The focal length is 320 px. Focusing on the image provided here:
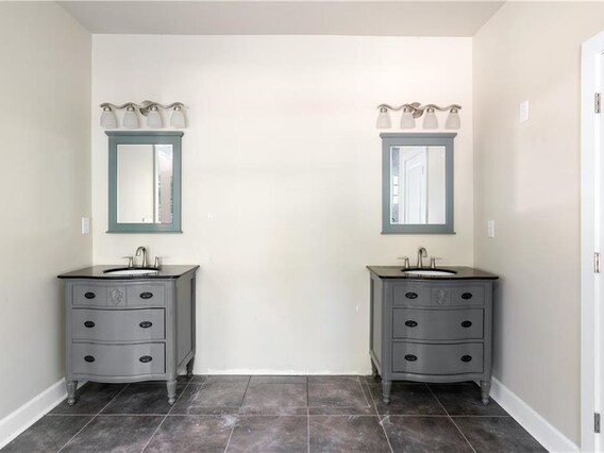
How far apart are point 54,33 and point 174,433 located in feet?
9.02

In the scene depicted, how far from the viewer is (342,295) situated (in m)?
2.62

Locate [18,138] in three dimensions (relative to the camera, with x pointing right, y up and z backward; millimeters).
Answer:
(-1709, 530, -1942)

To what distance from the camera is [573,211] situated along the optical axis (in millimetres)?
1636

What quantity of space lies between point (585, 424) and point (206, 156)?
2.84 meters

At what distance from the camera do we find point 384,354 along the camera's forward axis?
7.09ft

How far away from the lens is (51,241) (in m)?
2.20

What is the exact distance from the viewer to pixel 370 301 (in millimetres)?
2596

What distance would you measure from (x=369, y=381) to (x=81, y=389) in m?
2.15

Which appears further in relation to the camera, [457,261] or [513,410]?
[457,261]

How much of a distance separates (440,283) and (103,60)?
3091 mm

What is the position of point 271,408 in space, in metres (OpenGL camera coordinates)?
(-0.20, -1.20, -2.13)

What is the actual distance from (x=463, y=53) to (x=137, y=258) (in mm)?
3118

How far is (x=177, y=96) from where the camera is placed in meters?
2.61

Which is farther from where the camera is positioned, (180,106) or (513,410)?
(180,106)

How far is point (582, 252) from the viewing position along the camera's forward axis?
1.58 metres

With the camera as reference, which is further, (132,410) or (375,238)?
(375,238)

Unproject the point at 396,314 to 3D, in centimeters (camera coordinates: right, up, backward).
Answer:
(63, -58, -215)

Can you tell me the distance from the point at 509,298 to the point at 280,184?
71.9 inches

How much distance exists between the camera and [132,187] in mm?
2612

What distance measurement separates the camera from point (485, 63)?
7.98 ft
